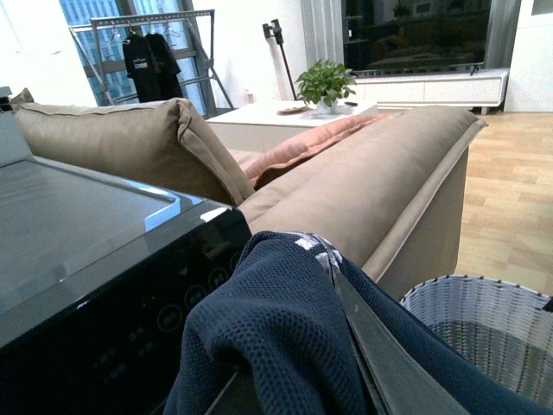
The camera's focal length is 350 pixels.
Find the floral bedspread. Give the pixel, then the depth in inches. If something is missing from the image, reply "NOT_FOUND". NOT_FOUND
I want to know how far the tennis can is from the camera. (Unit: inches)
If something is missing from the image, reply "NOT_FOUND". NOT_FOUND
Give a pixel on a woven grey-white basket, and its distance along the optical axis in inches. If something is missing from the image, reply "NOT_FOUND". (x=484, y=319), 29.5 inches
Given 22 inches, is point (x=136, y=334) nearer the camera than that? yes
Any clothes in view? yes
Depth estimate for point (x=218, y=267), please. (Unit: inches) 11.4
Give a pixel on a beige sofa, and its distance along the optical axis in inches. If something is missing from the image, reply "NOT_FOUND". (x=363, y=182), 24.6 inches
